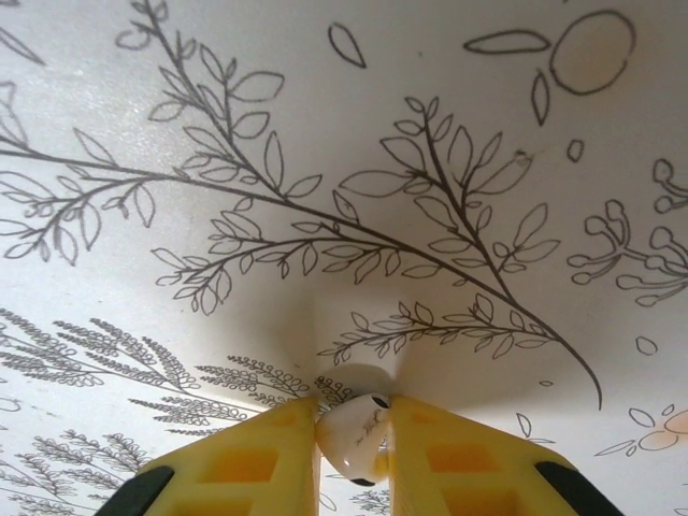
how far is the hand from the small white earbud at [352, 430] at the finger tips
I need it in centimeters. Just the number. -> 1.0
